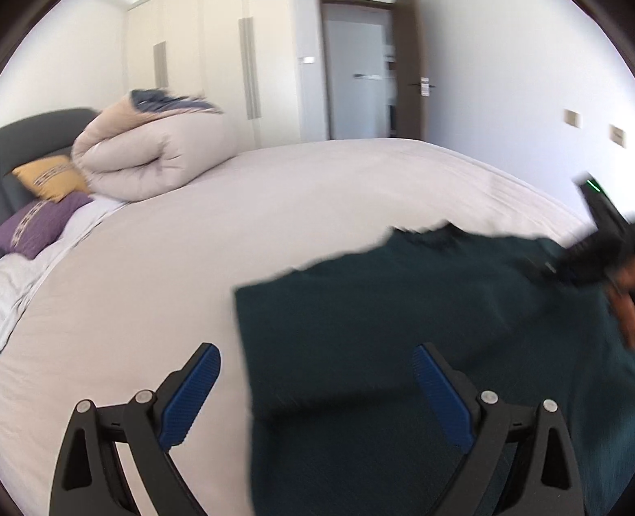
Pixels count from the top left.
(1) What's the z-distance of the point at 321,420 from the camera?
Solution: Approx. 12.5 cm
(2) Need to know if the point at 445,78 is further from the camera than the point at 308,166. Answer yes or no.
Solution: Yes
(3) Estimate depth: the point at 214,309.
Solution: Approx. 22.0 cm
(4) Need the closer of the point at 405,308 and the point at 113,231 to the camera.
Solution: The point at 405,308
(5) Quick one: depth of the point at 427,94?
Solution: Approx. 149.4 cm
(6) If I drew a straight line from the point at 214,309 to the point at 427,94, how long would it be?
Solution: Approx. 205.8 cm
